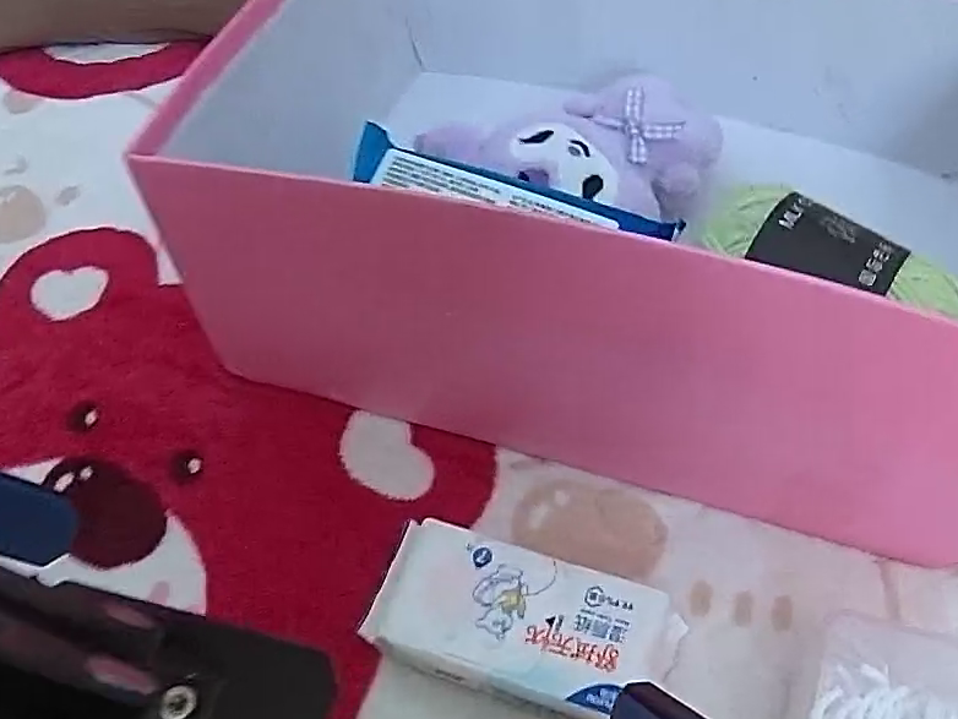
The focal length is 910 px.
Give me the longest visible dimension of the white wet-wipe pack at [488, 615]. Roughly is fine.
3 inches
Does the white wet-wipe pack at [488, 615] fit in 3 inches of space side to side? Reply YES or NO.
YES
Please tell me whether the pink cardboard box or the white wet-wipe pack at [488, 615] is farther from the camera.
the pink cardboard box
